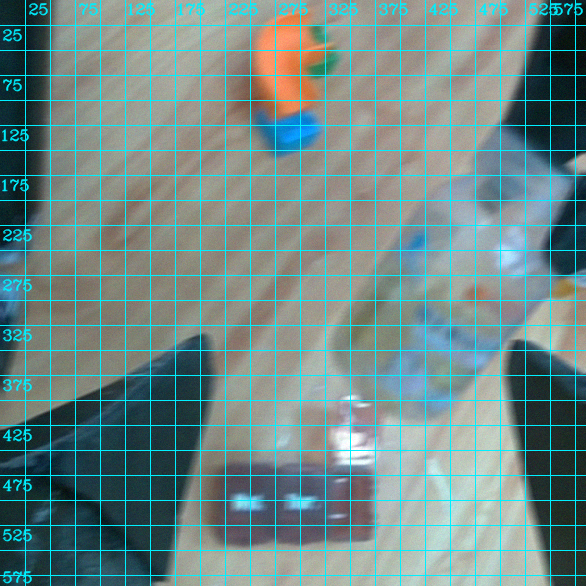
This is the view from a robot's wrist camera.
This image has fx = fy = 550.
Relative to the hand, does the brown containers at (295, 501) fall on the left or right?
left
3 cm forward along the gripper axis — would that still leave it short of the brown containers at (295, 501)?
no
